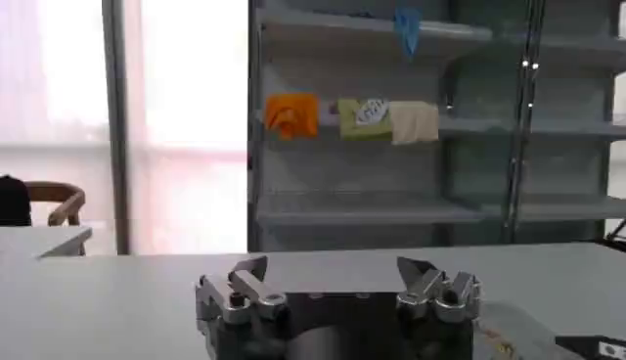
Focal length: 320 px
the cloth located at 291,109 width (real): 18 cm
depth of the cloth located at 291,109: 111 cm
